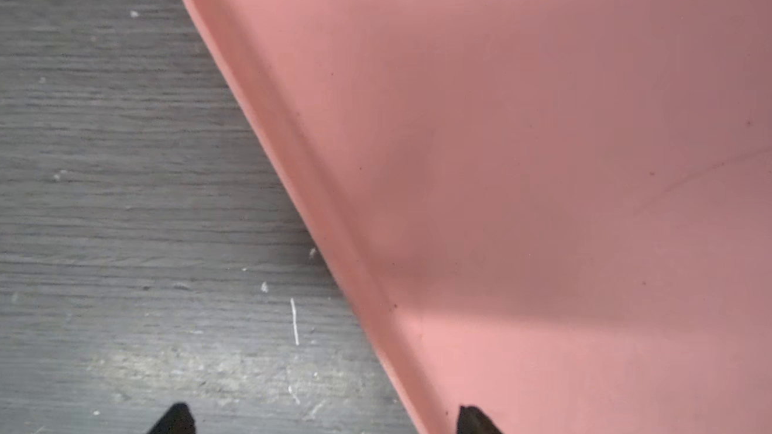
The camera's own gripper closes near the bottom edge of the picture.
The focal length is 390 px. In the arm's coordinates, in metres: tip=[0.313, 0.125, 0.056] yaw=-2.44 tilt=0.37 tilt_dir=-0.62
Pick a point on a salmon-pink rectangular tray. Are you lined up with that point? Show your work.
Salmon-pink rectangular tray: at (568, 64)
Spot straight below the gripper: (338, 338)
Offset right in the image ≈ 0.074 m
Offset up in the image ≈ 0.087 m
Image right, in the arm's axes = (cos(yaw), sin(yaw)) = (cos(-2.44), sin(-2.44)) = (-0.764, -0.645)
Image up, in the arm's axes = (-sin(yaw), cos(yaw)) = (0.645, -0.764)
Move = offset right * image right + offset up * image up = 0.074 * (-0.764, -0.645) + 0.087 * (0.645, -0.764) = (0.000, -0.114) m
Goal = tip + move = (0.313, 0.125) + (0.000, -0.114) = (0.313, 0.011) m
Length of the move = sqrt(0.000^2 + (-0.114)^2) = 0.114 m
Lined up (within 0.02 m)? 0.114 >= 0.02, so no
